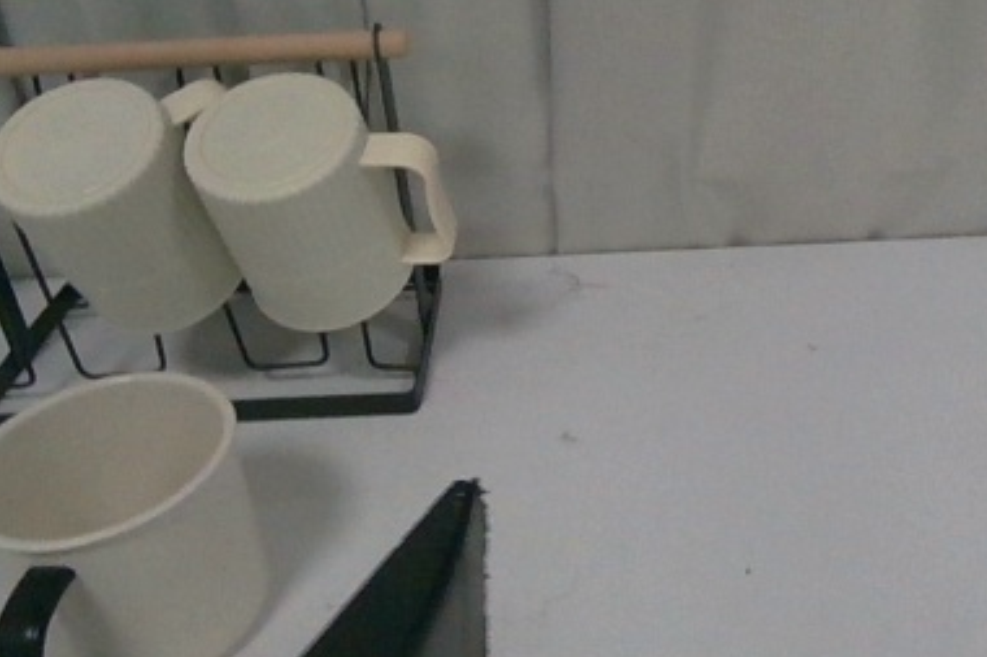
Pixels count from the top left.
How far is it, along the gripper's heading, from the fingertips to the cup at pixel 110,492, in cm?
Approximately 23.9 cm

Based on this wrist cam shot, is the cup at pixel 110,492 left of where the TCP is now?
Yes

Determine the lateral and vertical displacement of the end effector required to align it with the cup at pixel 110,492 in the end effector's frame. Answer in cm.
21.7 cm to the left / 22.2 cm down

